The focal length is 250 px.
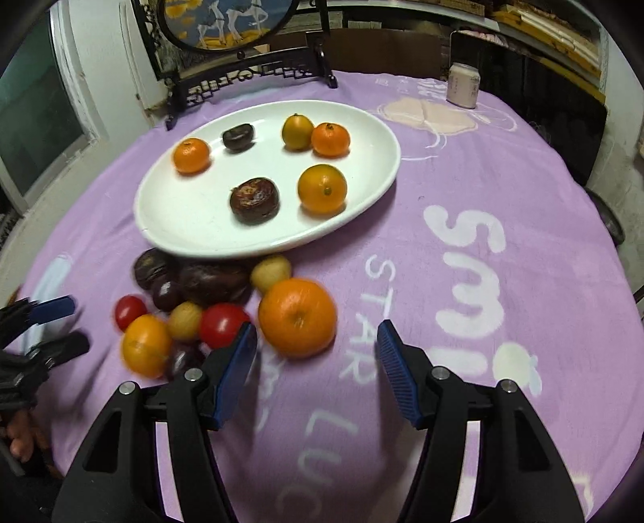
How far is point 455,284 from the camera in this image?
14.3cm

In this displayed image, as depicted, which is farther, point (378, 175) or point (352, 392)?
point (378, 175)

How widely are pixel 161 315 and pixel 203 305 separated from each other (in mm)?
48

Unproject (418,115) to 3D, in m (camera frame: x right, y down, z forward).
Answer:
(0.151, -0.224, 0.305)

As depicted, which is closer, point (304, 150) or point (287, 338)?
point (287, 338)

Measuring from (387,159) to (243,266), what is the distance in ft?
0.464

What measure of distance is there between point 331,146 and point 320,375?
19.3 cm

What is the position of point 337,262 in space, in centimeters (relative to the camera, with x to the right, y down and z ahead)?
(1.2, 0.0, 16.5)

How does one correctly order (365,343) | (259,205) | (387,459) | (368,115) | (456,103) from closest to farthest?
(387,459), (365,343), (259,205), (368,115), (456,103)

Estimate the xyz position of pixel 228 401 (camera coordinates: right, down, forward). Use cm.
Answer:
(-3.2, 4.8, 7.3)

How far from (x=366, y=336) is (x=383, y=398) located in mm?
37

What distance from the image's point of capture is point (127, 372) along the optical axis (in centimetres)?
12.2

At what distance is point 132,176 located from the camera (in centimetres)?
29.0

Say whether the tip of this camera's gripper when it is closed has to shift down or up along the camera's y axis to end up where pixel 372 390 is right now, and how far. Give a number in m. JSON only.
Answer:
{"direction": "down", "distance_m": 0.029}

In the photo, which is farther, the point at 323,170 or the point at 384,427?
the point at 323,170

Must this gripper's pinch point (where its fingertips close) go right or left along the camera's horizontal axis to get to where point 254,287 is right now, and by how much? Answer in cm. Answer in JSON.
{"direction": "left", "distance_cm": 4.2}

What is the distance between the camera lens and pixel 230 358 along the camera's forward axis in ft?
0.286

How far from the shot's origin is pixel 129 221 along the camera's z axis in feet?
0.689

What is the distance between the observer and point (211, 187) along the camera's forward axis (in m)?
0.221

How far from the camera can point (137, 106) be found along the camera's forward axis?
89.6 centimetres

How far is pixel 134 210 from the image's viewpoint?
21.4 cm

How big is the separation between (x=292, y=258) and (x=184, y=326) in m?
0.085

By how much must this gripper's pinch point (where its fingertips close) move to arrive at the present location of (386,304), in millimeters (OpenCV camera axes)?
(39, -12, 14)

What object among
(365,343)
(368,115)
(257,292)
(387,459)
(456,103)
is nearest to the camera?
(387,459)

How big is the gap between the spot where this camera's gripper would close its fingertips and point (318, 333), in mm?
18

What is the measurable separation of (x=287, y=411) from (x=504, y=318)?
142 millimetres

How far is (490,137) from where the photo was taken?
0.852 ft
